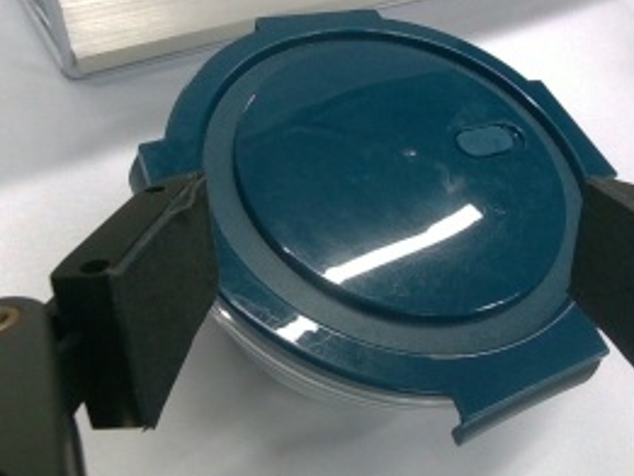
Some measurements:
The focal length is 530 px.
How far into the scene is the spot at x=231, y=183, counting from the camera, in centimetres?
15.1cm

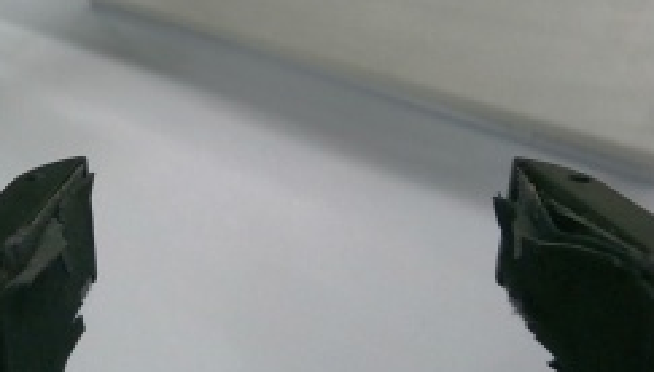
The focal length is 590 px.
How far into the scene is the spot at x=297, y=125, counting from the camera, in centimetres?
31.4cm

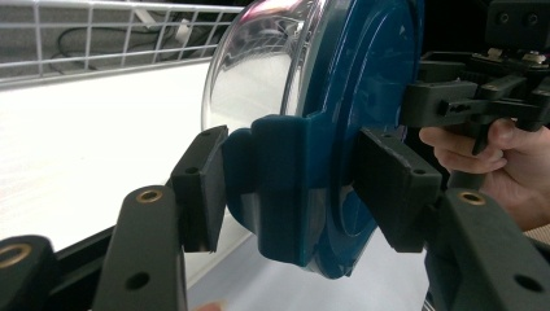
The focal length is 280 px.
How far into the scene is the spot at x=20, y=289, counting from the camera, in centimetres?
5.0cm

